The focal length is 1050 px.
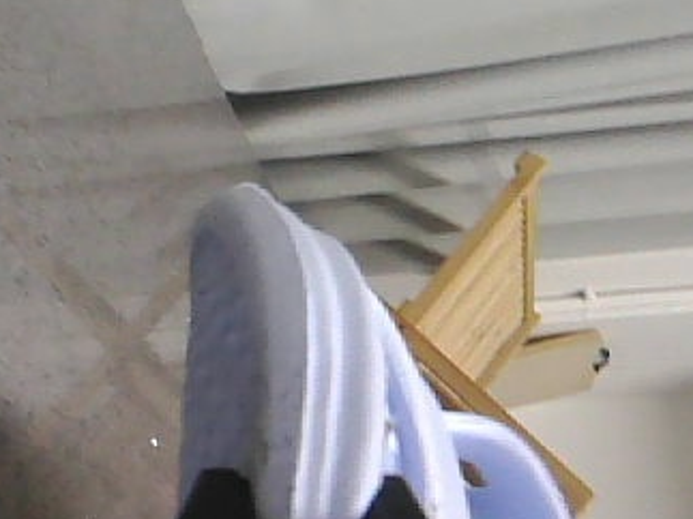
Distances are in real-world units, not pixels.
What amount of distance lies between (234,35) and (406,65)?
6.11 inches

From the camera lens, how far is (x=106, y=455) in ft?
1.84

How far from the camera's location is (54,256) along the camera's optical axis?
1.695 feet

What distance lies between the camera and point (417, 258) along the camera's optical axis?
1.28 metres

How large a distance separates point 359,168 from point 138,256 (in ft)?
1.60

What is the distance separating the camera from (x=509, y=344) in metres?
1.30

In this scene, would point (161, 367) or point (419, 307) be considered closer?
point (161, 367)

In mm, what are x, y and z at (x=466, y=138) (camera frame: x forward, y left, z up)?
(1047, -118, 120)

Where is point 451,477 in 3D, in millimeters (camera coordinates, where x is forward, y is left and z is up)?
(149, -15, -30)

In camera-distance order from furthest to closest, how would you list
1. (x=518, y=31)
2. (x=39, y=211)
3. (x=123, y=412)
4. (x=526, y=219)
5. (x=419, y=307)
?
(x=526, y=219), (x=419, y=307), (x=518, y=31), (x=123, y=412), (x=39, y=211)

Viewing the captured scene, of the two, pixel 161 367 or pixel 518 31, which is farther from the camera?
pixel 518 31

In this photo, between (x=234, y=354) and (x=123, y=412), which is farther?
(x=123, y=412)

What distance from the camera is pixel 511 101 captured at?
37.81 inches

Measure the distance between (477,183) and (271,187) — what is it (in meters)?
0.22

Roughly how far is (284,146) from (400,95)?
137mm

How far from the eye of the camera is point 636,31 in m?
0.87

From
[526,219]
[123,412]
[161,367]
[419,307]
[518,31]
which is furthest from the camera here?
[526,219]

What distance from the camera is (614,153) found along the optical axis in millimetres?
1061

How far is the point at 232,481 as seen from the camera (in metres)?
0.11

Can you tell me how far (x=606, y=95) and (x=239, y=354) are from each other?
2.900 feet

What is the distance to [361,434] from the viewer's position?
0.11 metres

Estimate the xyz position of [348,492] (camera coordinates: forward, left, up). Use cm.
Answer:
(10.1, 0.0, -2.2)

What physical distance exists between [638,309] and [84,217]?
1.01 meters
